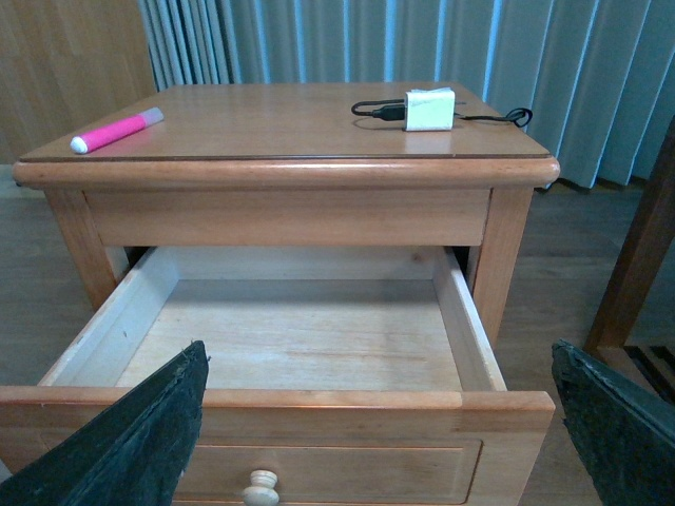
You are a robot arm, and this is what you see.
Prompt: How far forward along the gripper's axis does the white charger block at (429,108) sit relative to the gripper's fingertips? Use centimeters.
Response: 36.4 centimeters

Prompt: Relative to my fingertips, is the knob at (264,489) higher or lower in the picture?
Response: Lower

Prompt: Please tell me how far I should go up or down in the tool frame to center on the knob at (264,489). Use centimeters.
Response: Down 19.9 centimeters

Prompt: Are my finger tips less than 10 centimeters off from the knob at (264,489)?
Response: Nope

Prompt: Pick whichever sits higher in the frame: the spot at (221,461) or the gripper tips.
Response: The gripper tips

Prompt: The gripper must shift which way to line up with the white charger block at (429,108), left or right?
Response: Right

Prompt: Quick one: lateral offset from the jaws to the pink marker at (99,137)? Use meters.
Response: Left 0.235 meters

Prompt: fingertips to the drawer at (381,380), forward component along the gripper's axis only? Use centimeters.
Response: 21.2 centimeters

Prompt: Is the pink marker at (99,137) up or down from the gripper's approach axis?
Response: Down

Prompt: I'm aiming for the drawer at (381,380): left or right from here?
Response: Right

